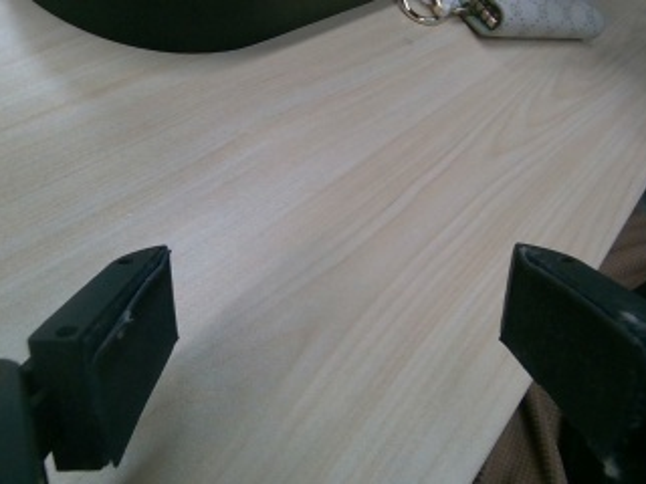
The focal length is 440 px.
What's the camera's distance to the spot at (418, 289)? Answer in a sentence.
The range from the camera to the spot at (418, 289) is 6.7 in.
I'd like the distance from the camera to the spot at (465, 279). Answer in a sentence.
The spot at (465, 279) lies at roughly 7.1 in from the camera.
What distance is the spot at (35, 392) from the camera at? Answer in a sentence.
From the viewpoint of this photo, the spot at (35, 392) is 2.4 in away.
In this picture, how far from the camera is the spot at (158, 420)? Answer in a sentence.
The camera's distance to the spot at (158, 420) comes out to 4.7 in.
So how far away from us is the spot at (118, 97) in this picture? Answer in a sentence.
In camera coordinates, the spot at (118, 97) has a depth of 6.5 in.
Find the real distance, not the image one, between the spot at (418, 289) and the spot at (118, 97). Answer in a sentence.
distance from the spot at (418, 289) to the spot at (118, 97) is roughly 5.5 in
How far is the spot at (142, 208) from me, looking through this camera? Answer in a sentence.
In camera coordinates, the spot at (142, 208) has a depth of 5.8 in.
